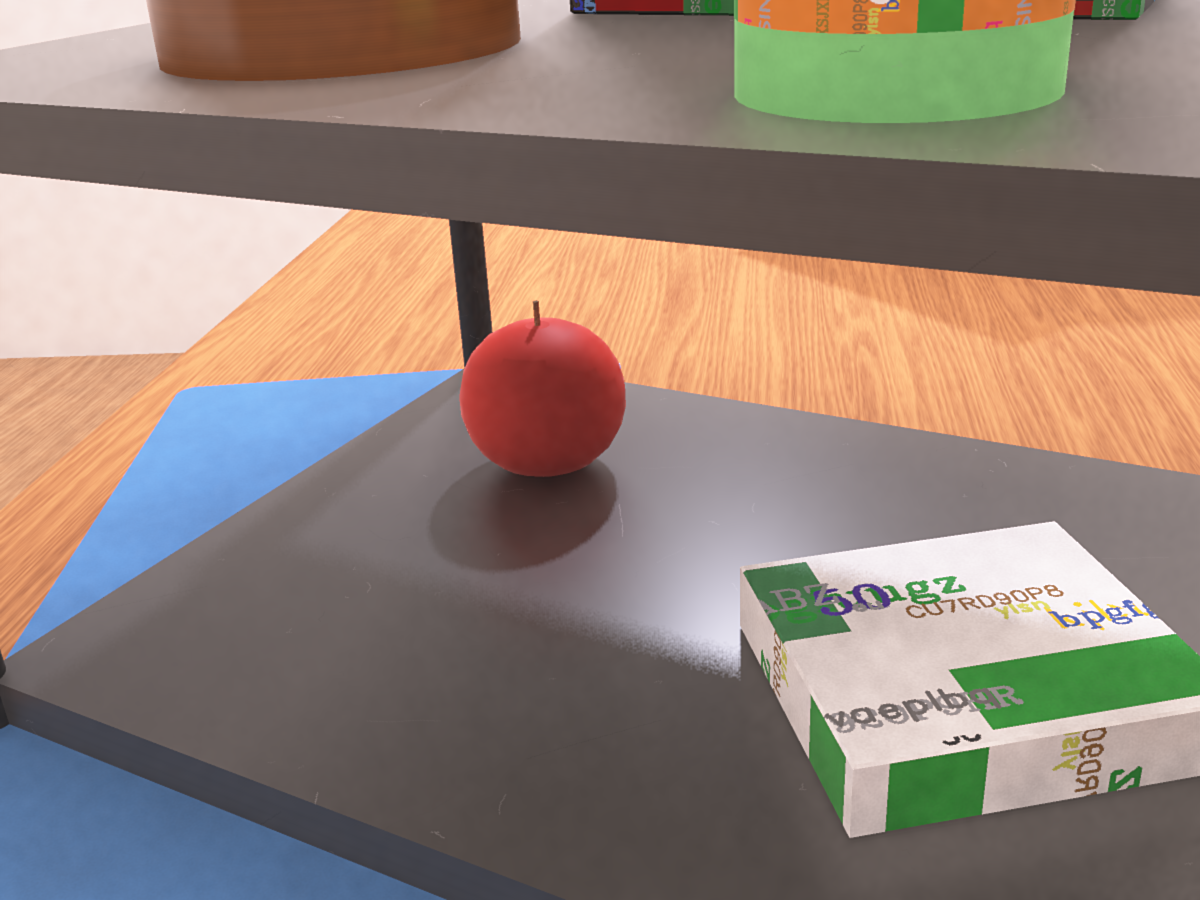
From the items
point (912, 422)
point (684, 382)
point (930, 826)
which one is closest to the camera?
point (930, 826)

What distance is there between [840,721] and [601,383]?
200mm

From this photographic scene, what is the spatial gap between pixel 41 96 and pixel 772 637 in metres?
0.24

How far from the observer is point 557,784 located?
1.137 ft

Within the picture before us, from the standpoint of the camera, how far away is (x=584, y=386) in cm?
48.4

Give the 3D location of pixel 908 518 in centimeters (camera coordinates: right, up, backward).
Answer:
(11.8, -2.6, -47.1)

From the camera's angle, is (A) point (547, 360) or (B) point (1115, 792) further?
(A) point (547, 360)

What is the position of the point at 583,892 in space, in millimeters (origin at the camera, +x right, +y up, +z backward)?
(-4, -111, -310)

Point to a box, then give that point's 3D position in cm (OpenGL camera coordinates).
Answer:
(971,675), at (10.3, -6.3, -34.2)

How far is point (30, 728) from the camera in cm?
40.6

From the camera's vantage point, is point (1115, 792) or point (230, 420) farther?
point (230, 420)

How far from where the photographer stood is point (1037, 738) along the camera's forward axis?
31.8cm

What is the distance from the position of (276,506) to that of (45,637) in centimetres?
10.7

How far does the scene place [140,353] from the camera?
285.6cm

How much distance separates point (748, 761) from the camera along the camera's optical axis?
1.152ft

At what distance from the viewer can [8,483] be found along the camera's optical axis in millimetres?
2276

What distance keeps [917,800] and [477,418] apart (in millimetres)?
240

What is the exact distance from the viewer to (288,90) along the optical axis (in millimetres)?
281
